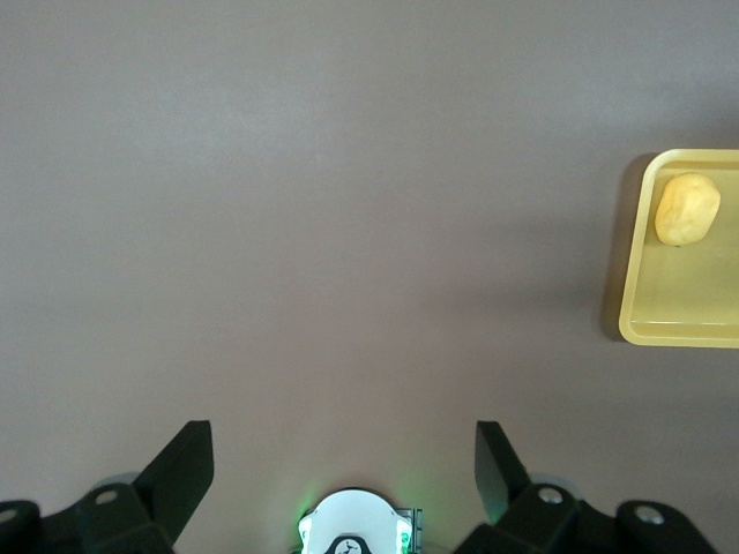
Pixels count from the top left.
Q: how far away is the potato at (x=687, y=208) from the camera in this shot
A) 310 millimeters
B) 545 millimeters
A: B
